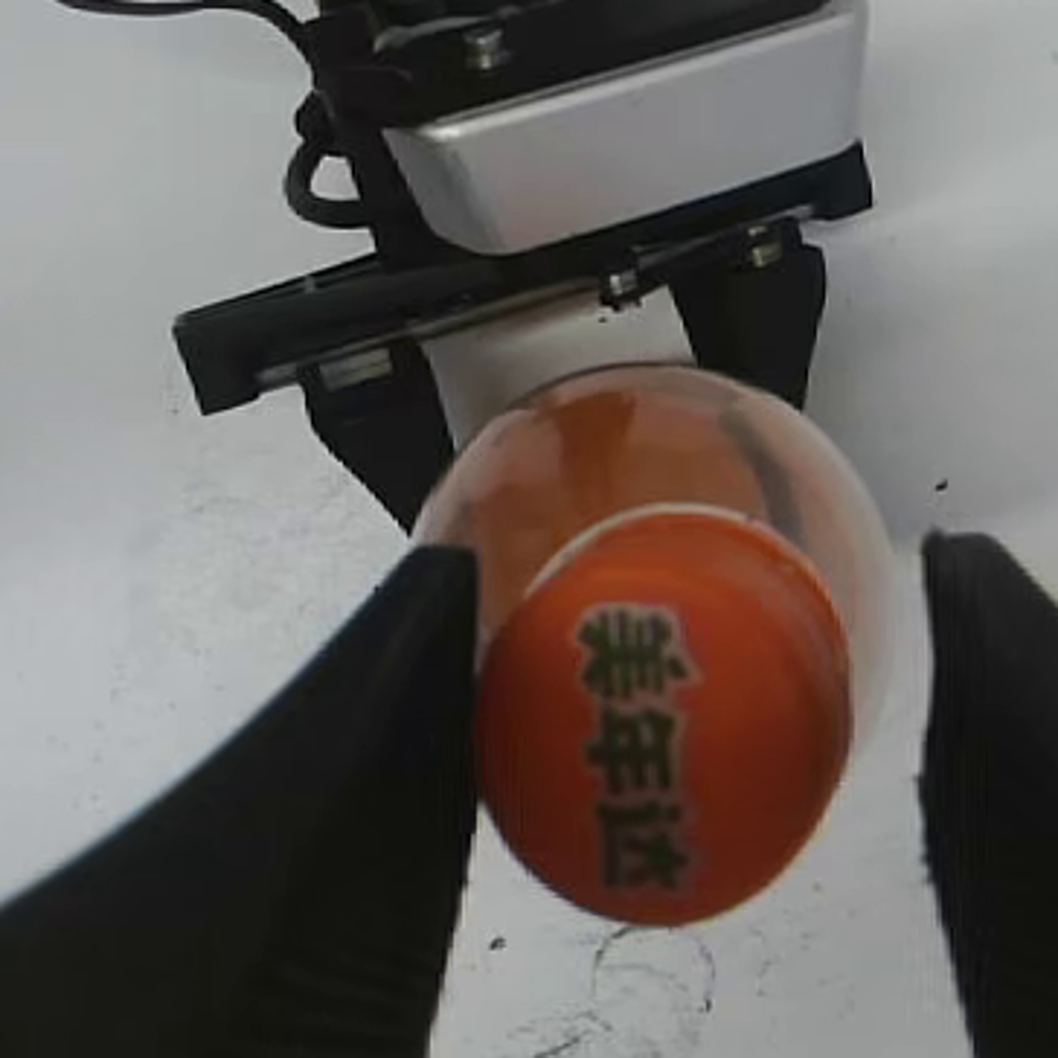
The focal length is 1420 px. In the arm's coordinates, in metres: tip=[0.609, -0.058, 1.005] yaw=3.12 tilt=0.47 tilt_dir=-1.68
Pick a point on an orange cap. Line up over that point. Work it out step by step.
Orange cap: at (655, 713)
Spot straight below the gripper: (707, 661)
Error right in the image ~ -0.005 m
Error up in the image ~ -0.001 m
Image right, in the arm's axes = (cos(yaw), sin(yaw)) = (cos(3.12), sin(3.12)) = (-1.000, 0.022)
Image up, in the arm's axes = (-sin(yaw), cos(yaw)) = (-0.022, -1.000)
Move = error right * image right + error up * image up = -0.005 * (-1.000, 0.022) + (-0.001) * (-0.022, -1.000) = (0.005, 0.001) m
Goal = tip + move = (0.609, -0.058) + (0.005, 0.001) = (0.614, -0.057) m
Length of the move = sqrt(0.005**2 + 0.001**2) = 0.005 m
Lined up before moving (within 0.02 m)? 0.005 < 0.02, so yes
